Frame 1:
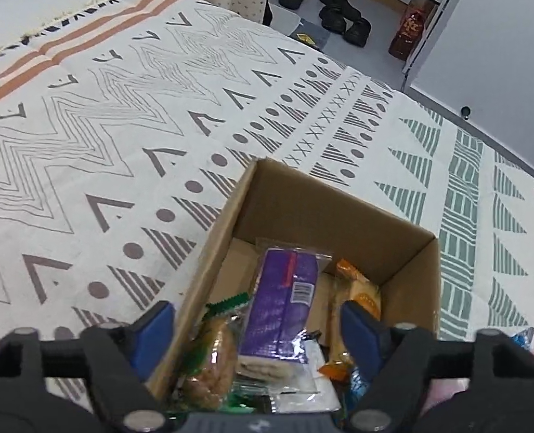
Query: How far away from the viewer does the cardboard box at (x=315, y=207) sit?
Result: The camera is 0.288 m from the cardboard box at (x=315, y=207).
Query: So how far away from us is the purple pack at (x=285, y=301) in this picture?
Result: Approximately 0.263 m.
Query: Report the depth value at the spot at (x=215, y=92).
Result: The spot at (x=215, y=92) sits about 0.479 m away.
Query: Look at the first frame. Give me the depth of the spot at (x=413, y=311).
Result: I'd say 0.264 m.
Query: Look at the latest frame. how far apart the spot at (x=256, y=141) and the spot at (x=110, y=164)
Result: Just about 0.165 m.
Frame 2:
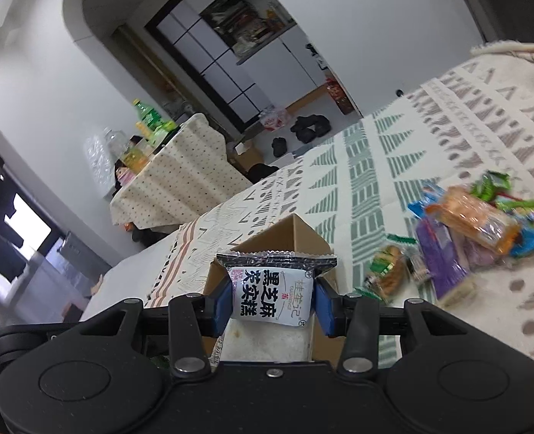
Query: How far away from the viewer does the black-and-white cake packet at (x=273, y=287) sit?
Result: Roughly 0.128 m.
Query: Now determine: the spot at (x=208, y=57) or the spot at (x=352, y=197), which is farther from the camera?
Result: The spot at (x=208, y=57) is the more distant one.
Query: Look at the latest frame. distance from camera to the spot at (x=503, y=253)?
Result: The depth is 0.188 m.
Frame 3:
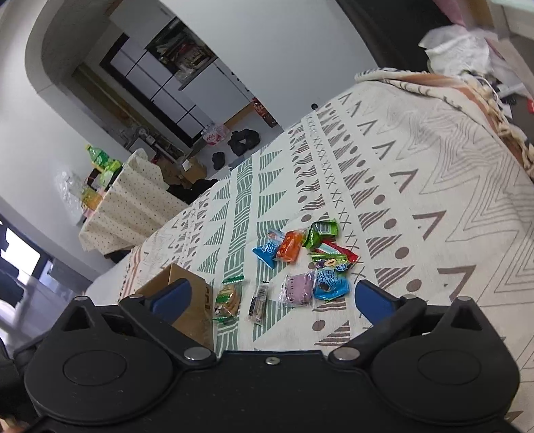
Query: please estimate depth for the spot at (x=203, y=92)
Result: Around 2.498 m.
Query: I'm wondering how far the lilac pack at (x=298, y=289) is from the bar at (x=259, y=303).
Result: 0.070 m or so.
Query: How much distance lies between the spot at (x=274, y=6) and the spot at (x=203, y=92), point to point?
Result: 1.627 m
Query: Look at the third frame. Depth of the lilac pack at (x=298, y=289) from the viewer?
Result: 0.311 m, roughly.
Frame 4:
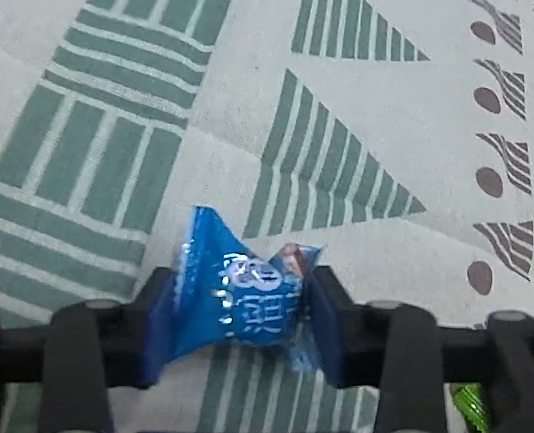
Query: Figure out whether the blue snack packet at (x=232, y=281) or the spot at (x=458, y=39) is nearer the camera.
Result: The blue snack packet at (x=232, y=281), by the look of it.
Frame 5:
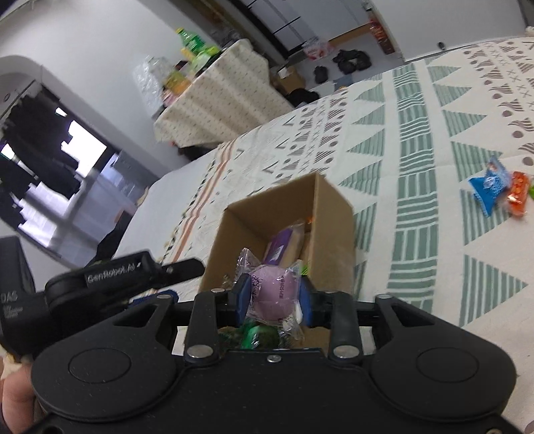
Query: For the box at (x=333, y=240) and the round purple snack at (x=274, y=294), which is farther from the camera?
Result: The box sits farther back.
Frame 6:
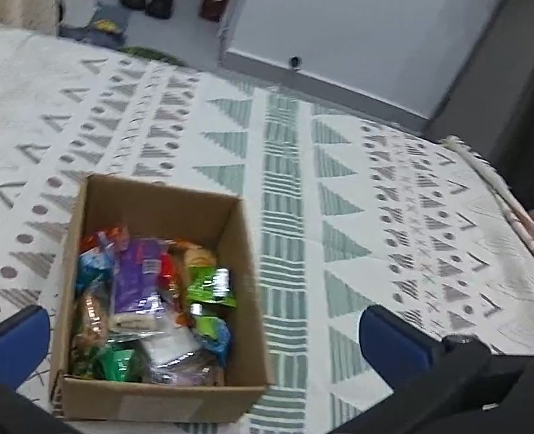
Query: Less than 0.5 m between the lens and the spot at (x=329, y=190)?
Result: nope
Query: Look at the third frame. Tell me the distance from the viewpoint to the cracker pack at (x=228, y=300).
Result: About 0.382 m.
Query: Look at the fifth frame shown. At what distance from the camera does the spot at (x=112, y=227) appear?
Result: It's 2.453 m away.
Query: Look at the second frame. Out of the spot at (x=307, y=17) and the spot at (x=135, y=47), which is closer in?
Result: It looks like the spot at (x=307, y=17) is nearer.
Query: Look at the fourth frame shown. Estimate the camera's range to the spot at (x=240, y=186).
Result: I'd say 0.194 m.
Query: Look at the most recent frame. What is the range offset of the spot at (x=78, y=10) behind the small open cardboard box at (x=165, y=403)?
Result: About 1.369 m.
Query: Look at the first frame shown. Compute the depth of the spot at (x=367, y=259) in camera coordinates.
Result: 0.311 m or so.
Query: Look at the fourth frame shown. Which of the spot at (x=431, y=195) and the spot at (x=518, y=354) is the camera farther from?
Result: The spot at (x=431, y=195) is further.
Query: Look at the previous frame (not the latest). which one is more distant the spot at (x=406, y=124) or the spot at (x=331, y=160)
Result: The spot at (x=331, y=160) is the farther one.
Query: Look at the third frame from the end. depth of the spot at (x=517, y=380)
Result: Roughly 0.077 m from the viewpoint.
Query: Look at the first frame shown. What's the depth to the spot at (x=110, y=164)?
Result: It's 0.354 m away.
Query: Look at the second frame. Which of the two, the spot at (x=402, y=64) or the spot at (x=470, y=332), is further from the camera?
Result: That's the spot at (x=402, y=64).
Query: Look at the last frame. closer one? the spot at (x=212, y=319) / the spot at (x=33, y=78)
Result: The spot at (x=212, y=319) is closest.
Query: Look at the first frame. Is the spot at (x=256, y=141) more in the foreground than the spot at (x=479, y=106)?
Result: yep
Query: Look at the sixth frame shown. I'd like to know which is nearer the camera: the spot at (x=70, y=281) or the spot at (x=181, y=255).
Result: The spot at (x=70, y=281) sits closer.
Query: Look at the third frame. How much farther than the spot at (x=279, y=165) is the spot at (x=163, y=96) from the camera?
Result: About 2.364 m further away.
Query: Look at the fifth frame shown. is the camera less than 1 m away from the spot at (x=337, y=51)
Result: nope
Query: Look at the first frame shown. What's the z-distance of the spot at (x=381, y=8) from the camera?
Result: That's 2.189 m.
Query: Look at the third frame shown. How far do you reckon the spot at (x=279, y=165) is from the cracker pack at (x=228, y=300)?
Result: approx 0.331 m
